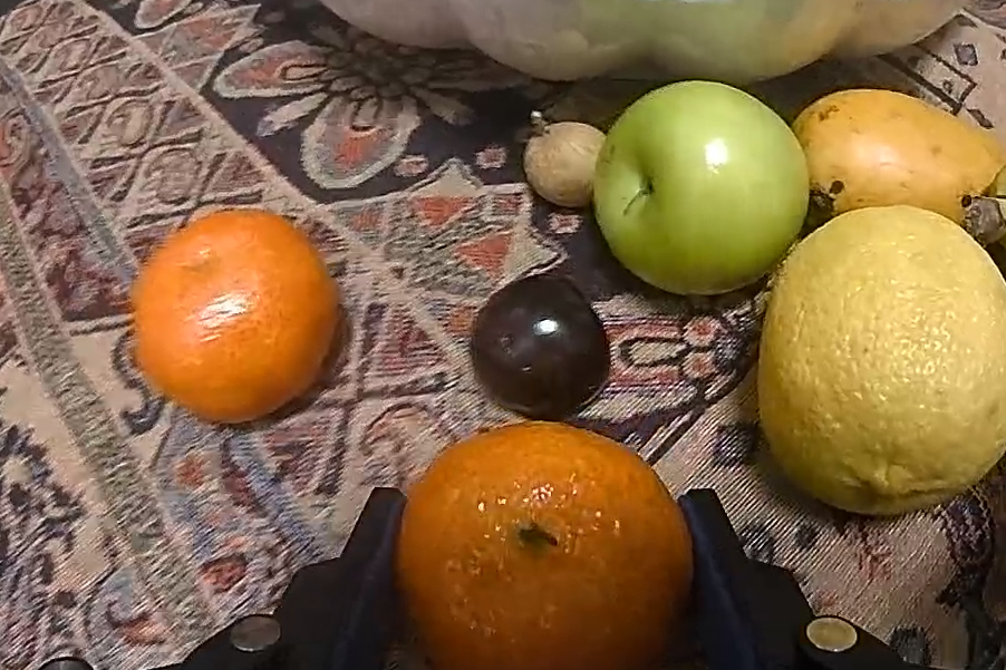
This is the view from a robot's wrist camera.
Prompt: Which side should I shove the lemon from, right or left, so it slides out of the frame across the more distant side edge?
Response: right

Prompt: Which of the green apple or the mandarin seen at column 540, row 546 could a straight wire from the camera reach using the shorter length?
Response: the mandarin

Prompt: In the camera image, which one lacks the other on its left side: the lemon or the mandarin seen at column 540, row 546?
Response: the mandarin

Prompt: Suppose something hits the mandarin seen at column 540, row 546 on the side next to the green apple. Does the mandarin seen at column 540, row 546 move right or left in the image?
Response: left

Prompt: Pulling the green apple to centre it in the picture: is the trailing edge its left or right side?
Response: right

